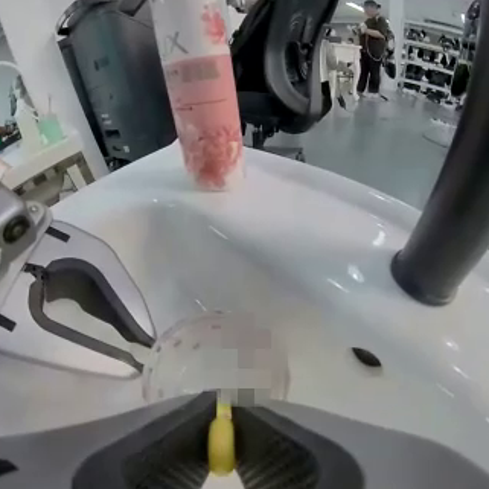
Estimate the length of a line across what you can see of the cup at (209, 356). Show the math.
Physical size ≈ 9.5 cm
Opposite edges: (151, 356), (285, 356)
Size in pixels = 285 - 151 = 134 px
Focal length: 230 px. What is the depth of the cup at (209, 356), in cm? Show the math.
Depth = focal length * physical size / size in pixels = 230 * 9.5 / 134 = 16.3 cm
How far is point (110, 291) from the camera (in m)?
0.149
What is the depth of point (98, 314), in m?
0.172
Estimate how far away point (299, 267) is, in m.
0.143
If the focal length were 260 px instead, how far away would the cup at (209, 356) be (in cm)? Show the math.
Depth = focal length * physical size / size in pixels = 260 * 9.5 / 134 = 18.4 cm
